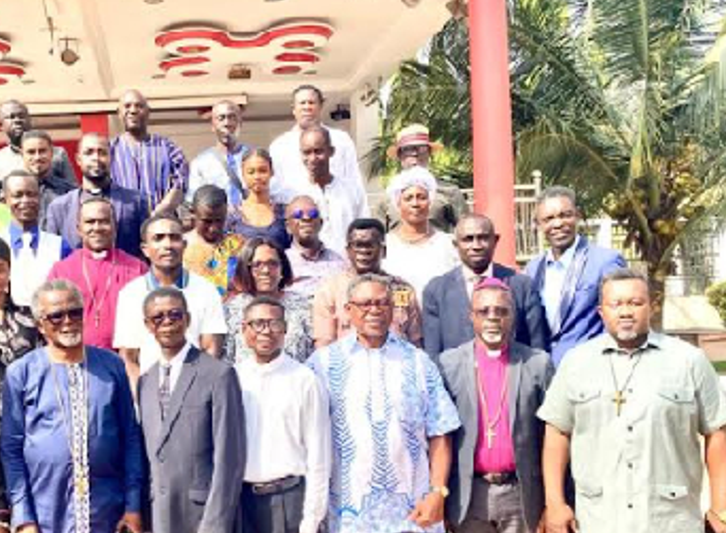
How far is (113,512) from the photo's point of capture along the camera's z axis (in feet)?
12.0

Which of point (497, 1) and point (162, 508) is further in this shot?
point (497, 1)

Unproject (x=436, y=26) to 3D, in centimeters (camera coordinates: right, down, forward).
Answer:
(89, -299, 1214)

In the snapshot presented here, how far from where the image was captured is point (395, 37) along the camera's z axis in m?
12.6

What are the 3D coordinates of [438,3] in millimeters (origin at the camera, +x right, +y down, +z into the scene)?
(825, -2968, 11005)

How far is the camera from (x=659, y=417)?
3765 millimetres

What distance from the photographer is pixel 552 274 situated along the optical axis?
475 cm

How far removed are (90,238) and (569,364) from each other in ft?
7.77

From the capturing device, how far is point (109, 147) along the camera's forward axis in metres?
5.56

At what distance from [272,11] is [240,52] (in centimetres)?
161

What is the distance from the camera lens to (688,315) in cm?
1764

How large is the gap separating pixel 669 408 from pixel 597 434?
288 mm

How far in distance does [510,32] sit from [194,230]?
8.87 m

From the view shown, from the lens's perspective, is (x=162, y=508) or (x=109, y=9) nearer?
(x=162, y=508)

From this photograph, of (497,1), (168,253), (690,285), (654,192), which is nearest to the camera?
(168,253)

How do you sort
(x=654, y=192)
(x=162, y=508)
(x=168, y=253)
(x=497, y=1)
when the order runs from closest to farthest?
(x=162, y=508) → (x=168, y=253) → (x=497, y=1) → (x=654, y=192)

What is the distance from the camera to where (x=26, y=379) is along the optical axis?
3.65 metres

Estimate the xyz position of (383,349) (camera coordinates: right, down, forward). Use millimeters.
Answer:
(84, 360, 4044)

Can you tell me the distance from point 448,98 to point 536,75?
46.5 inches

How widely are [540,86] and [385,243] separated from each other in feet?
29.0

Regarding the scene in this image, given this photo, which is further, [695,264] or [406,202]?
[695,264]

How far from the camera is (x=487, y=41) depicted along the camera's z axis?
965cm

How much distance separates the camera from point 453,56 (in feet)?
44.3
